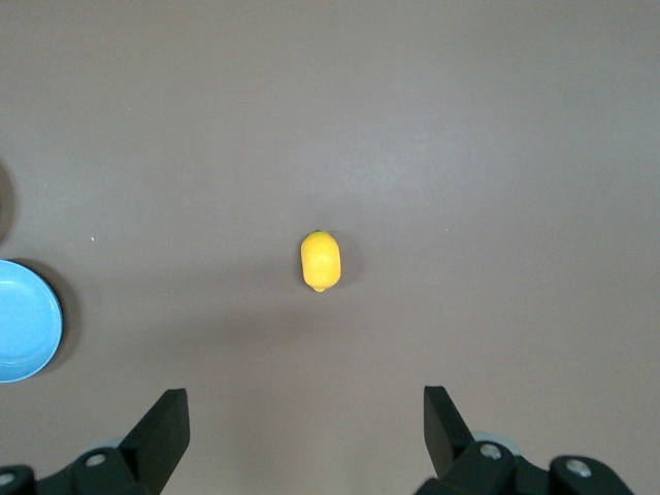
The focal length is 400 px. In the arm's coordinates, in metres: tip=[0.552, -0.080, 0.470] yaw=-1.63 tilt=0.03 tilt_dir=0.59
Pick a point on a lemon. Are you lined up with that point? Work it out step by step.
Lemon: at (320, 250)
Going straight down, the gripper lands at: (327, 264)
Offset right in the image ≈ -0.010 m
Offset up in the image ≈ 0.021 m
Image right, in the arm's axes = (cos(yaw), sin(yaw)) = (cos(-1.63), sin(-1.63)) = (-0.059, -0.998)
Image up, in the arm's axes = (-sin(yaw), cos(yaw)) = (0.998, -0.059)
Move = offset right · image right + offset up · image up = -0.010 · (-0.059, -0.998) + 0.021 · (0.998, -0.059) = (0.022, 0.009) m
New position = tip + move = (0.552, -0.080) + (0.022, 0.009) = (0.574, -0.071) m
Length of the move = √(0.022² + 0.009²) = 0.024 m
Lined up (within 0.02 m)? 0.024 ≥ 0.02, so no
